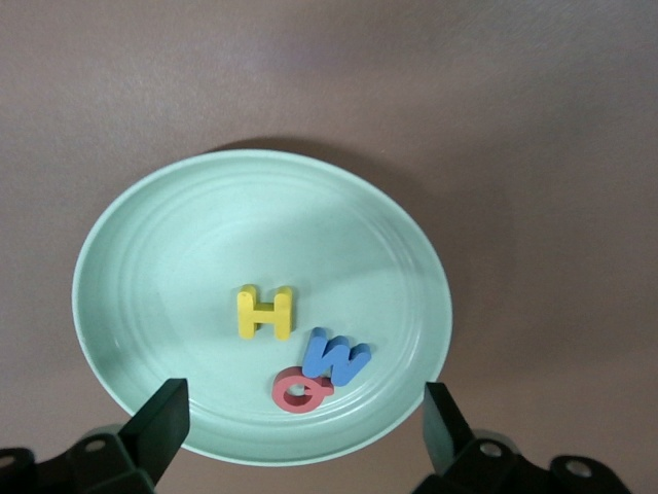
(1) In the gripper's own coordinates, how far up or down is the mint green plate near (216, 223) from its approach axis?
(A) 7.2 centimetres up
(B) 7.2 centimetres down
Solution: A
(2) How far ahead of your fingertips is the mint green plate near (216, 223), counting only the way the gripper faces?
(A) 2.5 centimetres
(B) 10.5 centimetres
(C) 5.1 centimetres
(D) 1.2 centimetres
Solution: C
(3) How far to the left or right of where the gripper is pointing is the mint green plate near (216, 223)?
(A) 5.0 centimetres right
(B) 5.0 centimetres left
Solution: B
